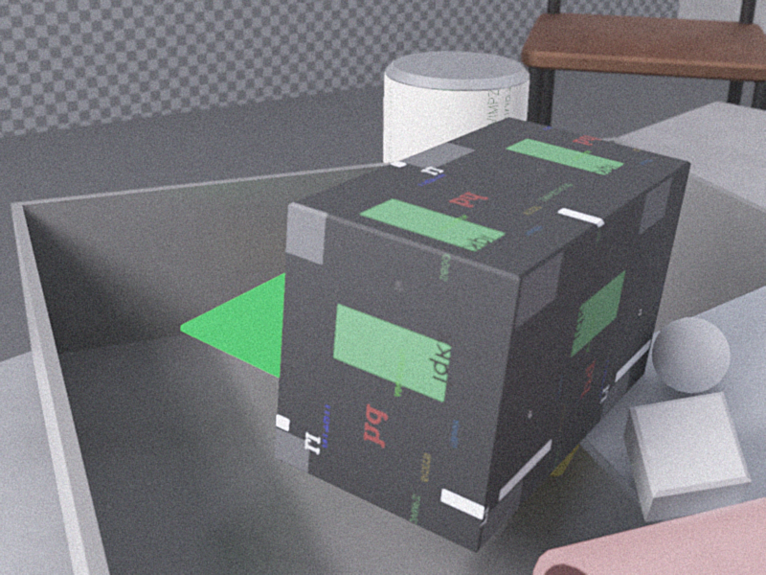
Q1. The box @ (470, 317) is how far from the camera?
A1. About 245 mm

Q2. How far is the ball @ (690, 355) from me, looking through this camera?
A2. About 336 mm

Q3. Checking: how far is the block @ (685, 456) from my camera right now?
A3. About 291 mm

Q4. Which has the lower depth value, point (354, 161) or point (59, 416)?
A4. Point (59, 416)

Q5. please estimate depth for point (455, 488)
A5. About 263 mm

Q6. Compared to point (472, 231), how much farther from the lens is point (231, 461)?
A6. About 136 mm

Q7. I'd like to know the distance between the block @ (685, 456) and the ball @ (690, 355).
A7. About 55 mm

